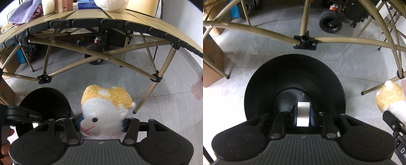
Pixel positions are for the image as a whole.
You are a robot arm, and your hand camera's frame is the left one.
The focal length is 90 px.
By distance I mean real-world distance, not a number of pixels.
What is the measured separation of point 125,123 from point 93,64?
0.74 meters

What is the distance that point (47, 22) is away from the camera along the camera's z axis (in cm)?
7.5

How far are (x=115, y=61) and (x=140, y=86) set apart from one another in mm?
521

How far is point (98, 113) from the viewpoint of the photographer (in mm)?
106

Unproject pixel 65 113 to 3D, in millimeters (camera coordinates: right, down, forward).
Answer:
(-184, 108, 437)

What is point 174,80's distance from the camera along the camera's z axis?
75.5 centimetres

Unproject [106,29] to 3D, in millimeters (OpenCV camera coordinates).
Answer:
(29, -433, 549)

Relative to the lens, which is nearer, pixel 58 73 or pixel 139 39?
pixel 58 73

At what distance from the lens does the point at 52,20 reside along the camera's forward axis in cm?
7.5

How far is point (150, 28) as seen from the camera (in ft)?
0.29

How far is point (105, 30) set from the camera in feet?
1.83

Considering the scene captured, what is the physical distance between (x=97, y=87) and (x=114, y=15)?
119 millimetres

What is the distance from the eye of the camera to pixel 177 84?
732mm

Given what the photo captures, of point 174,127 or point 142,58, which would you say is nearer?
point 174,127

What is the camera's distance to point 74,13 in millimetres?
111

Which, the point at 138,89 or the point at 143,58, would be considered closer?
the point at 138,89

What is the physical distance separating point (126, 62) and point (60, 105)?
710mm
